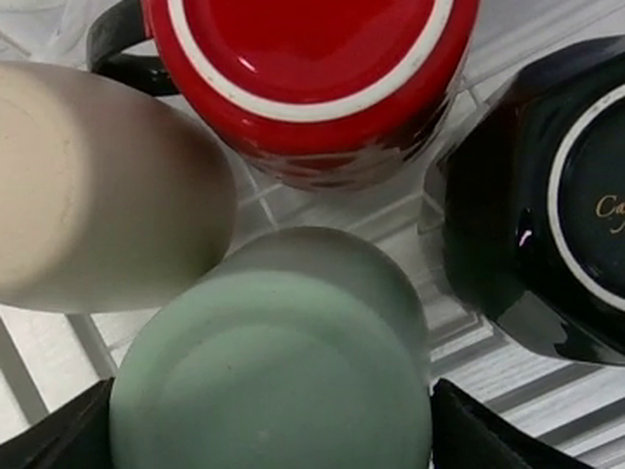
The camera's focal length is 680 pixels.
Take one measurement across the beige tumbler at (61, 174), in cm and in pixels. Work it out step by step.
True span ≈ 6.2 cm
Endpoints: (36, 311), (80, 71)
Span in pixels = √((80 - 36)² + (311 - 71)²) = 244 px
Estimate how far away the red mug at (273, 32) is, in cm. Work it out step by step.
True span ≈ 7.8 cm
Endpoints: (148, 32), (471, 32)
Span in pixels = 471 - 148 = 323 px
Distance = focal length × true span / span in pixels = 680 × 7.8 / 323 = 16.4 cm
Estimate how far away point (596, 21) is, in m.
0.274
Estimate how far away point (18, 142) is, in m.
0.153
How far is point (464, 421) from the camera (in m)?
0.119
